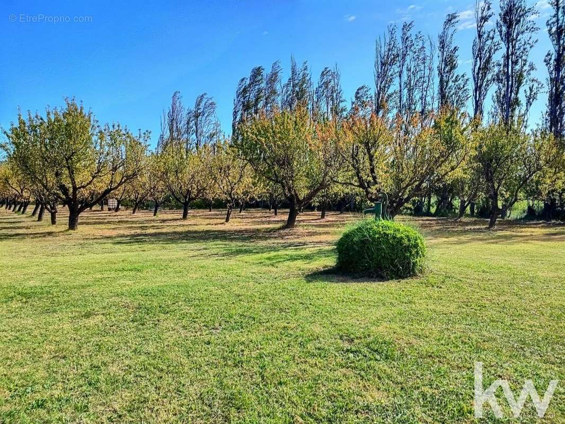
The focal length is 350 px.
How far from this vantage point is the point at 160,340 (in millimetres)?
3824

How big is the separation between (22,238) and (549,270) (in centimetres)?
1839

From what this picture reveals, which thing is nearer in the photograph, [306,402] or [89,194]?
[306,402]

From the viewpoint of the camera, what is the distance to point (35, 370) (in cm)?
322

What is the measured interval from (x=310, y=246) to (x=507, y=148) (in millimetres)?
14188

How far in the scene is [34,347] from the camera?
12.1 ft

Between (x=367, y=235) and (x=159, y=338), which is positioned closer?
(x=159, y=338)

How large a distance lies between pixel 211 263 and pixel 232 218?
19353mm

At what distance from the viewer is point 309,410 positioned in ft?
8.49

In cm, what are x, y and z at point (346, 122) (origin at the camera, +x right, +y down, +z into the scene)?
(290, -407, 1566)

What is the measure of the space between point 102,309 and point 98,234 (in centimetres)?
1294

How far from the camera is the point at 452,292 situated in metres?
5.54

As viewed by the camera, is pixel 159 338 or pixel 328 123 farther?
pixel 328 123

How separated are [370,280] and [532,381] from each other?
3638 mm

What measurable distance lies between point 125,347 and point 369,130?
530 inches

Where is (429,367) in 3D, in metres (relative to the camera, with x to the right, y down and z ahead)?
(1.34, 1.42, 3.15)

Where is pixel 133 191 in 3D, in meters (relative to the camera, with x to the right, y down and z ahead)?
(-14.07, -1.97, 32.56)

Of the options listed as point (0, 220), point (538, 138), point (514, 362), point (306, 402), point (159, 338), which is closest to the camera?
point (306, 402)

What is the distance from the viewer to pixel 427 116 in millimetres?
15820

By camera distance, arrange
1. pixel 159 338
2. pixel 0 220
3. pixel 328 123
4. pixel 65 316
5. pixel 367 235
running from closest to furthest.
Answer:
pixel 159 338, pixel 65 316, pixel 367 235, pixel 328 123, pixel 0 220

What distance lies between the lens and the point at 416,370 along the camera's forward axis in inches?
122

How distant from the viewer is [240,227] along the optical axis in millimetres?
20141

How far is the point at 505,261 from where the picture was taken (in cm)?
835
